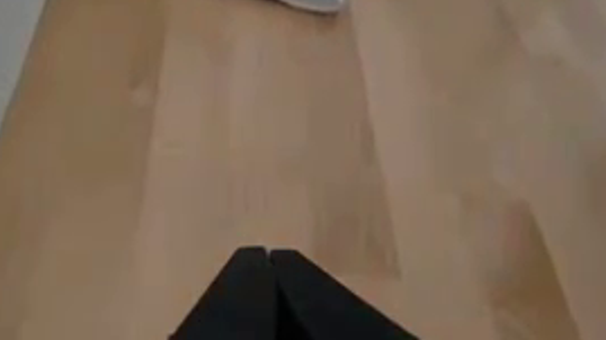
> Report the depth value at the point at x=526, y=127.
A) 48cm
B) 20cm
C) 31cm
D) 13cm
A
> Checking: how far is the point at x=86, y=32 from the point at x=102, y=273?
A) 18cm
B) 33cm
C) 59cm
A
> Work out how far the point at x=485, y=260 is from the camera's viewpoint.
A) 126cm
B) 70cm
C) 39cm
C
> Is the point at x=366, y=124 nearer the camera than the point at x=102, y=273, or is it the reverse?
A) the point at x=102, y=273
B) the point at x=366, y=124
A
